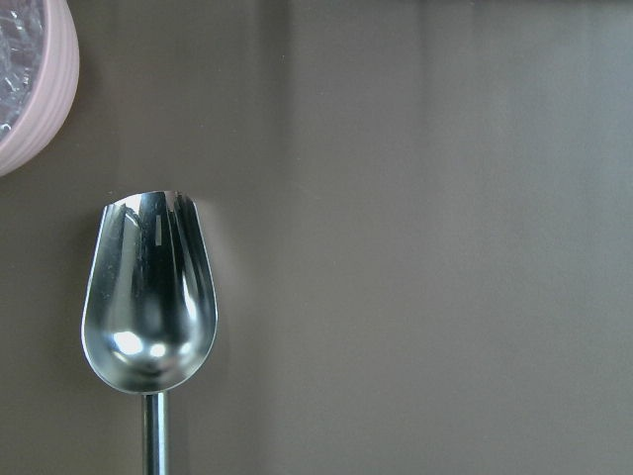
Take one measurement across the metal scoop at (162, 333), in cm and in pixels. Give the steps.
Real span ~ 9.5 cm
Endpoints: (82, 320), (212, 342)
Span in the image = sqrt((212 - 82)**2 + (342 - 320)**2) = 132 px
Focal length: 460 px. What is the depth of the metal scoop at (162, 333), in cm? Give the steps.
Distance = focal length * real span / span in the image = 460 * 9.5 / 132 = 33.1 cm
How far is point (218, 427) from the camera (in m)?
0.361
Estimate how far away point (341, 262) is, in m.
0.355
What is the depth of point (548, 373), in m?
0.351
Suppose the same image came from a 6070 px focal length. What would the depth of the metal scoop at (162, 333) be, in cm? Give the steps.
Distance = focal length * real span / span in the image = 6070 * 9.5 / 132 = 436.9 cm
